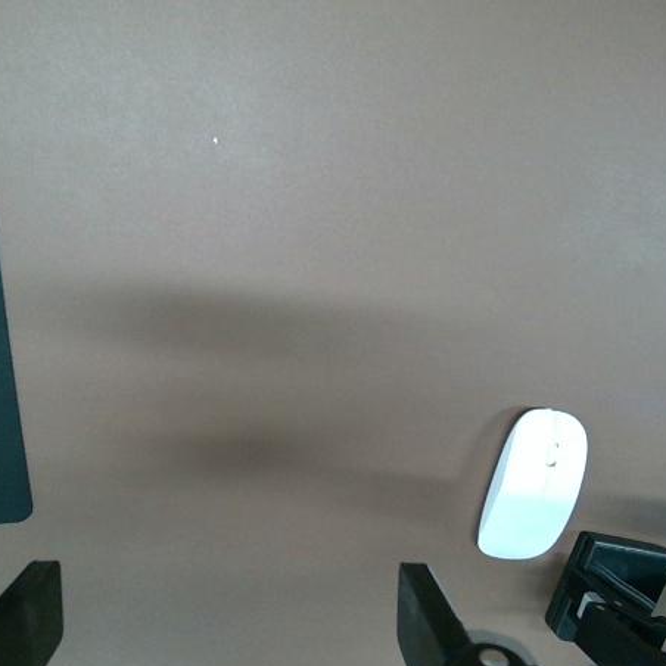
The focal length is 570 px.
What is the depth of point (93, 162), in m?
0.313
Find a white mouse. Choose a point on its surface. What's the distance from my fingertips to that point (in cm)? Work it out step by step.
Where the fingertips would meet: pixel (231, 575), depth ~ 16.4 cm
White mouse: pixel (542, 463), depth ~ 37.1 cm
Ahead = object depth - fingertip depth = 37.1 - 16.4 = 20.7 cm
Right of the fingertips ~ 19.1 cm
Down from the fingertips ~ 0.5 cm
Straight-line distance = sqrt(ahead**2 + right**2 + down**2) = sqrt(20.7**2 + 19.1**2 + 0.5**2) = 28.2 cm
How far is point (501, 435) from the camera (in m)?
0.388
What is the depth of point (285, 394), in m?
0.362
